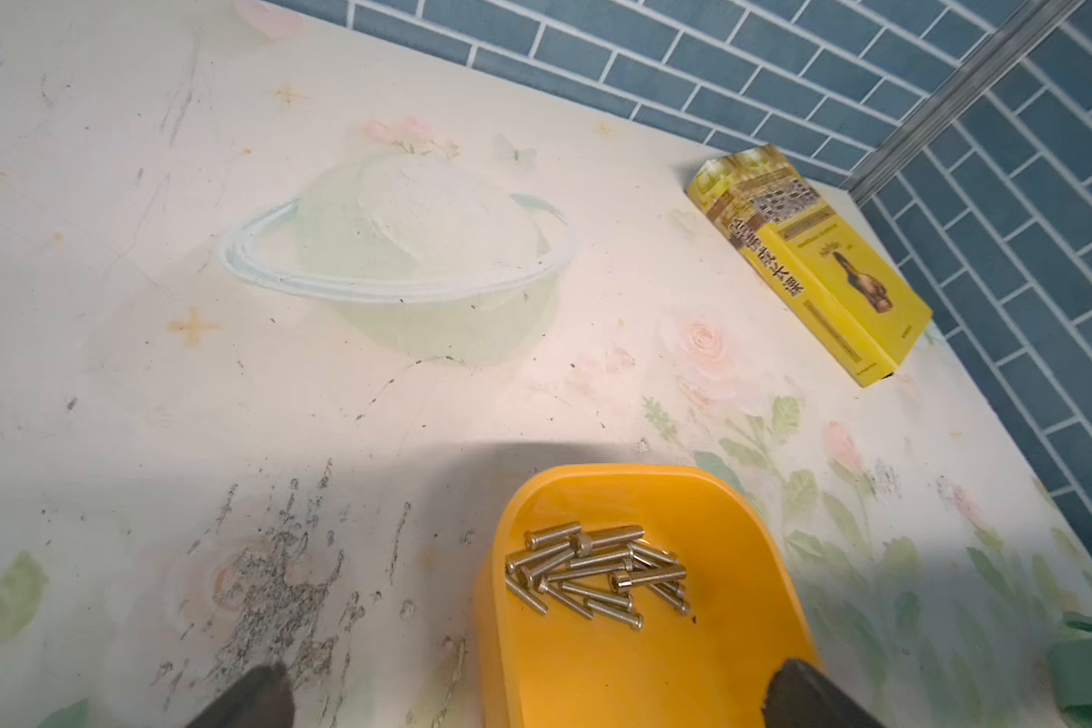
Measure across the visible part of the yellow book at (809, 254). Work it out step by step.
Real size ~ 26.9 cm
Edge pixels: (718, 157), (905, 357)
Size in the image = sqrt((905 - 718)**2 + (357 - 157)**2) = 274 px
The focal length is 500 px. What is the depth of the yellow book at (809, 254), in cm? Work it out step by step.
Distance = focal length * real size / size in the image = 500 * 26.9 / 274 = 49.1 cm
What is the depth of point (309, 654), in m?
0.223
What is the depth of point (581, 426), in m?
0.341
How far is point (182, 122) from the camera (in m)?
0.337
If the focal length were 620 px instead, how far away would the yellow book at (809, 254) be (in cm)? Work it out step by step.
Distance = focal length * real size / size in the image = 620 * 26.9 / 274 = 60.9 cm
